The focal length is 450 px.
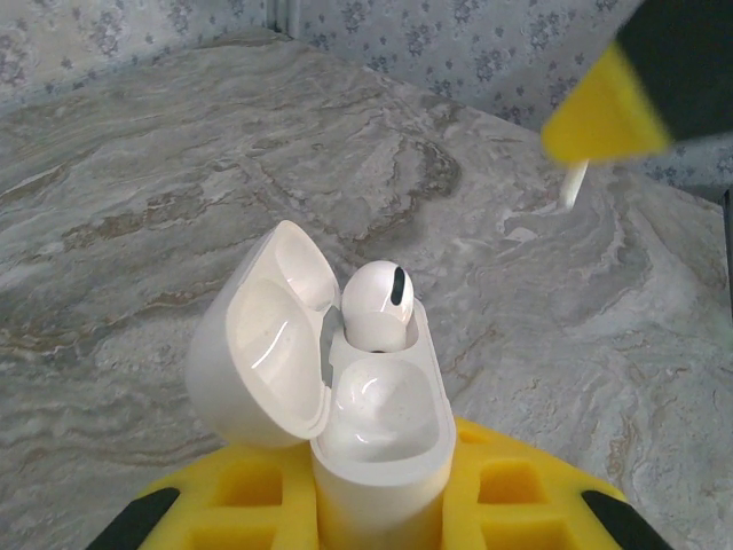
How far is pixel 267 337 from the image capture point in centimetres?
6.1

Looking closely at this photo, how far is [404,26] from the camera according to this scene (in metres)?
0.65

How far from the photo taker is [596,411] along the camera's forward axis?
317mm

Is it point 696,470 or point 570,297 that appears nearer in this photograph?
point 696,470

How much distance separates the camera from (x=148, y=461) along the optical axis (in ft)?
0.81

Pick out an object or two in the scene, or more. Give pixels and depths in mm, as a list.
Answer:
- charging case [372, 430]: 63 mm

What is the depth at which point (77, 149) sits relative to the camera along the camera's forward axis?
0.42m

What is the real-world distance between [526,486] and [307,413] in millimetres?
34

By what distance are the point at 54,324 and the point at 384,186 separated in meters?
0.31

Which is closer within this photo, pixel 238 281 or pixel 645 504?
pixel 238 281

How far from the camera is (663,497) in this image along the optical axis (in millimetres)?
281

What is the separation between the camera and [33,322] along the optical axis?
0.29 meters

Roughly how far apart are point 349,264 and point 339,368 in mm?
309

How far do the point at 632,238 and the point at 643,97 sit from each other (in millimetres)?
413

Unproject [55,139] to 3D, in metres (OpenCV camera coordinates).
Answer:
(-0.296, -0.130, 0.427)

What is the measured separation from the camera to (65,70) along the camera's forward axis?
49.7cm

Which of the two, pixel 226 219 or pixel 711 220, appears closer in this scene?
pixel 226 219

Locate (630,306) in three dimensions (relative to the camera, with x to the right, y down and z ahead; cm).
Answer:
(23.7, 2.8, 39.7)
